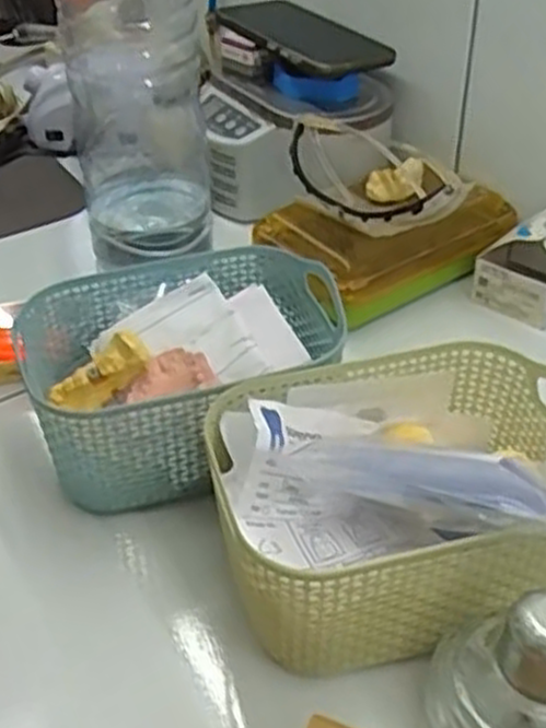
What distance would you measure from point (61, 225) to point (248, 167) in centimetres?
16.7

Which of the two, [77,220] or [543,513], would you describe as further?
[77,220]

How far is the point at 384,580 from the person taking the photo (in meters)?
0.35

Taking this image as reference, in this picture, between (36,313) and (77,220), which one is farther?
(77,220)

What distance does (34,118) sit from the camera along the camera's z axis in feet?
2.59

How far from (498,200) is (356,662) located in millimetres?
361

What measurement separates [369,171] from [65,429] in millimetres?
321

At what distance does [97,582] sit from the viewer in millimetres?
419

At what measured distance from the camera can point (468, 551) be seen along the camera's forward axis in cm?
34.9

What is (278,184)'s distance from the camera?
668mm

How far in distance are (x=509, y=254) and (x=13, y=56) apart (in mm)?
698

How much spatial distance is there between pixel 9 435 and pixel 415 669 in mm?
267

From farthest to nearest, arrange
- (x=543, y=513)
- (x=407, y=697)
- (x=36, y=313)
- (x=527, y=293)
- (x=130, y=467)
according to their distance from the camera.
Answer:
(x=527, y=293) → (x=36, y=313) → (x=130, y=467) → (x=407, y=697) → (x=543, y=513)

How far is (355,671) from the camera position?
39.3 cm

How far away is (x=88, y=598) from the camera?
411 mm

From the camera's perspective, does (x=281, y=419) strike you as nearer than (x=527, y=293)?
Yes

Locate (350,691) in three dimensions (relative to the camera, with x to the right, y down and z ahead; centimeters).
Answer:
(3.3, 14.2, 39.1)

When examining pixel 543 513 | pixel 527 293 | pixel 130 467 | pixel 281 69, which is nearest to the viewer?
pixel 543 513

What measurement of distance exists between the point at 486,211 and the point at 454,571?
326 millimetres

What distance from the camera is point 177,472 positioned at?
1.454 feet

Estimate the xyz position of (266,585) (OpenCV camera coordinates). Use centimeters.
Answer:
(-0.3, 8.7, 34.8)

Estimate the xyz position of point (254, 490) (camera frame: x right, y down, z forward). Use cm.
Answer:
(-0.9, 5.6, 39.1)

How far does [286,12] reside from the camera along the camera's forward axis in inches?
27.51
